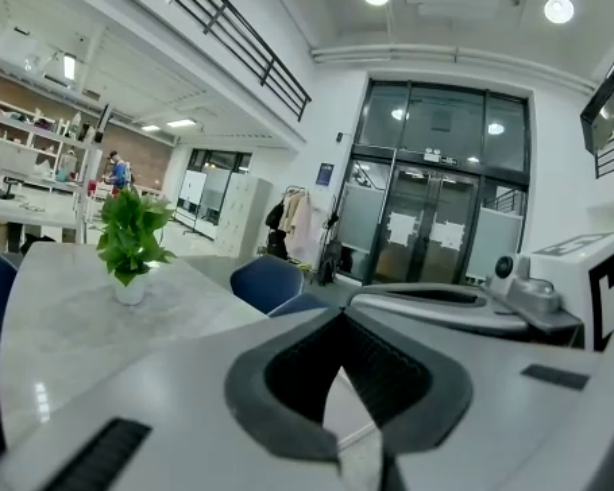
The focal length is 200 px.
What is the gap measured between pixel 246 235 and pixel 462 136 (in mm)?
4728

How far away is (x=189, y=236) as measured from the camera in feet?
15.680

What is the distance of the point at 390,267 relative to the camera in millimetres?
3525

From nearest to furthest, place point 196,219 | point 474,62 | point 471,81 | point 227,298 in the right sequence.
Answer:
point 227,298 < point 474,62 < point 471,81 < point 196,219

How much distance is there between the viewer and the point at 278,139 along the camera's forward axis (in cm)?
366.2

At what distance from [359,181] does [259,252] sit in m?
2.380

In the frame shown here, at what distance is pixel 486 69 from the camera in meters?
2.060

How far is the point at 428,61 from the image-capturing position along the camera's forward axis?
2.568m

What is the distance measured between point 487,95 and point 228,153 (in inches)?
257.70

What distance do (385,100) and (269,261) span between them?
4402 mm

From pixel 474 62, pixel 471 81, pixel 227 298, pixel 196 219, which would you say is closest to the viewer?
pixel 227 298

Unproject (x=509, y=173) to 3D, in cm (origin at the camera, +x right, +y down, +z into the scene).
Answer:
(356.6, -115.3, 237.8)

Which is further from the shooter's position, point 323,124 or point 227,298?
point 323,124

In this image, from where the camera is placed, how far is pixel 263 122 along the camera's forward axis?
3.033 meters

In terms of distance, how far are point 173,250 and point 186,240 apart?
2.861 ft

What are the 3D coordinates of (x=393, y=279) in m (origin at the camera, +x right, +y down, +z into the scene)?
(1.545, 0.666, 3.506)

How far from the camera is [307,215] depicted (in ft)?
11.910

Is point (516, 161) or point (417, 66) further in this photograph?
point (417, 66)

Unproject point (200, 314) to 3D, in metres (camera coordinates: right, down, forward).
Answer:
(-0.318, 0.212, 0.588)

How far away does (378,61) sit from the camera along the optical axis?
3075 mm

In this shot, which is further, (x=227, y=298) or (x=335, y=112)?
(x=335, y=112)

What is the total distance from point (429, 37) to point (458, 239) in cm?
407.8

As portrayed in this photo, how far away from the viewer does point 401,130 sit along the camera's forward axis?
3.344 meters
